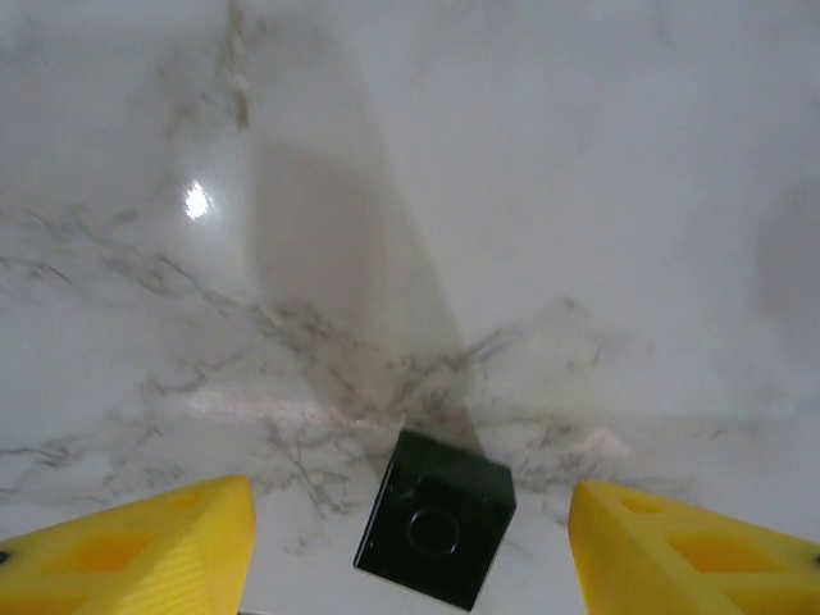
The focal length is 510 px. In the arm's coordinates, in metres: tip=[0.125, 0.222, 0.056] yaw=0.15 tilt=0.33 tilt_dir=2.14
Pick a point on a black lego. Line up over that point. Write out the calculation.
Black lego: at (436, 516)
Spot straight below the gripper: (432, 441)
Gap right in the image ≈ 0.002 m
Gap up in the image ≈ -0.016 m
Image right, in the arm's axes = (cos(yaw), sin(yaw)) = (cos(0.15), sin(0.15)) = (0.989, 0.149)
Image up, in the arm's axes = (-sin(yaw), cos(yaw)) = (-0.149, 0.989)
Move = gap right × image right + gap up × image up = 0.002 × (0.989, 0.149) + (-0.016) × (-0.149, 0.989) = (0.004, -0.016) m
Target = tip + move = (0.125, 0.222) + (0.004, -0.016) = (0.129, 0.206) m
Length of the move = √(0.004² + (-0.016)²) = 0.016 m
Already lined up (within 0.02 m)? 0.016 < 0.02, so yes
